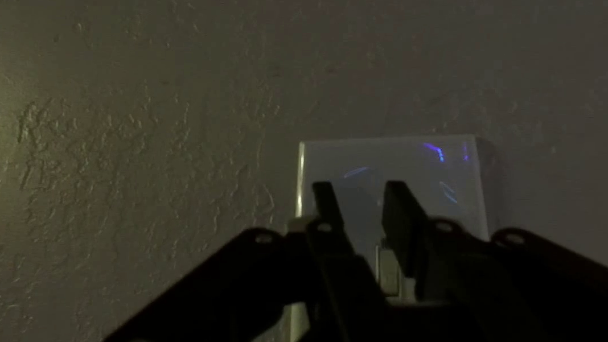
**the point at [441, 41] or the point at [602, 270] nearer to camera**
the point at [602, 270]

**the point at [202, 229] or the point at [131, 123] nearer to camera**
the point at [202, 229]

**Is it more than 50 cm from the camera to the point at [376, 35]?**
no

**Could you check if the point at [202, 107] is closer to the camera than 9 cm?**
no

**Let me know the depth of the point at [332, 134]. Roughly is fine.**
21 cm

